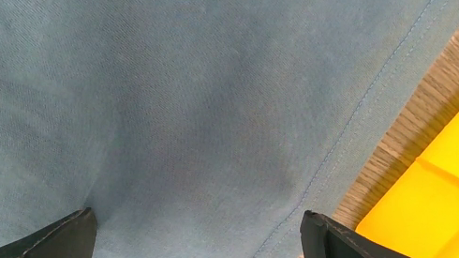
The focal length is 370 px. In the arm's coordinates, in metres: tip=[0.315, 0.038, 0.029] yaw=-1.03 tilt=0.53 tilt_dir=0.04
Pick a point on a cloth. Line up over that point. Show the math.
Cloth: at (202, 98)
Where the gripper would land: (191, 207)
Gap right in the image ≈ 0.004 m
Gap up in the image ≈ 0.048 m
Image right, in the arm's axes = (cos(yaw), sin(yaw)) = (cos(-1.03), sin(-1.03)) = (0.515, -0.857)
Image up, in the arm's axes = (-sin(yaw), cos(yaw)) = (0.857, 0.515)
Move = gap right × image right + gap up × image up = 0.004 × (0.515, -0.857) + 0.048 × (0.857, 0.515) = (0.043, 0.021) m
Target = tip + move = (0.315, 0.038) + (0.043, 0.021) = (0.358, 0.059) m
Length of the move = √(0.043² + 0.021²) = 0.048 m
Lined up to begin with (within 0.02 m)? 0.048 ≥ 0.02, so no
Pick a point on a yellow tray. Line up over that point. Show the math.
Yellow tray: at (440, 217)
Where the gripper would land: (191, 207)
Gap right in the image ≈ 0.099 m
Gap up in the image ≈ 0.000 m
Image right, in the arm's axes = (cos(yaw), sin(yaw)) = (cos(-1.03), sin(-1.03)) = (0.515, -0.857)
Image up, in the arm's axes = (-sin(yaw), cos(yaw)) = (0.857, 0.515)
Move = gap right × image right + gap up × image up = 0.099 × (0.515, -0.857) + 0.000 × (0.857, 0.515) = (0.051, -0.085) m
Target = tip + move = (0.315, 0.038) + (0.051, -0.085) = (0.366, -0.047) m
Length of the move = √(0.051² + (-0.085)²) = 0.099 m
Lined up to begin with (within 0.02 m)? 0.099 ≥ 0.02, so no
